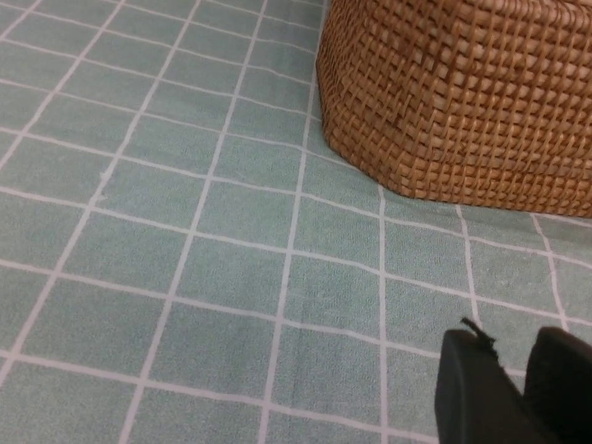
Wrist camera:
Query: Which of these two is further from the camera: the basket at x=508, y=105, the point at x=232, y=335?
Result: basket at x=508, y=105
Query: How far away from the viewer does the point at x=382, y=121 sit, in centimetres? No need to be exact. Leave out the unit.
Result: 30
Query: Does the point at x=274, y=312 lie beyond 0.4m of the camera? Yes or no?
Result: No
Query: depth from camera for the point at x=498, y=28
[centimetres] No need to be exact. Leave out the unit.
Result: 25
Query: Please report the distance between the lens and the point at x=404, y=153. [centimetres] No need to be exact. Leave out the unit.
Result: 30
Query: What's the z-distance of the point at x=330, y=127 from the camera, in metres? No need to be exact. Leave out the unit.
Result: 0.33
